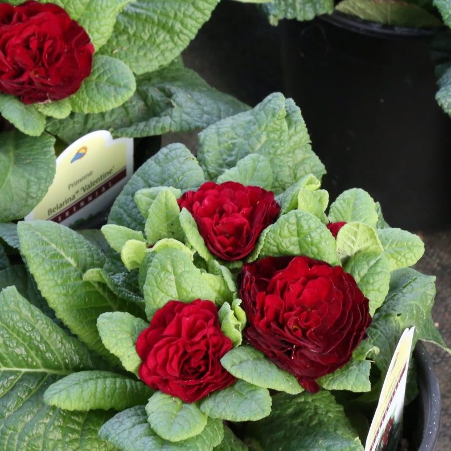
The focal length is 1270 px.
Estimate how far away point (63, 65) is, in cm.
58.9
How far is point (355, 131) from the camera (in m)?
0.813
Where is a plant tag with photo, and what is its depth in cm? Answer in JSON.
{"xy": [389, 412], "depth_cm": 52.2}
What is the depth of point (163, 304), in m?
0.491
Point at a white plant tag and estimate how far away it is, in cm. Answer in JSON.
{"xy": [86, 178], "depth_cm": 64.1}
